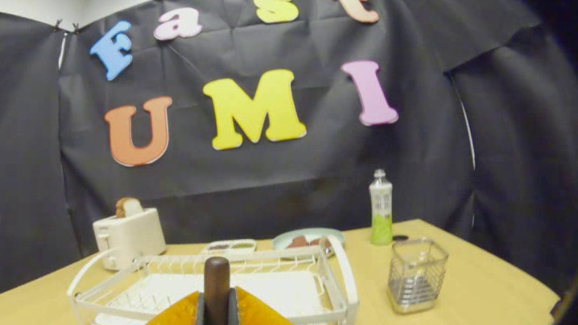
- larger camera distance the spot at (341, 142) or the spot at (104, 306): the spot at (341, 142)
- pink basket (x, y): no pink basket visible
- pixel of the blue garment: no blue garment in view
- basket (x, y): (416, 285)
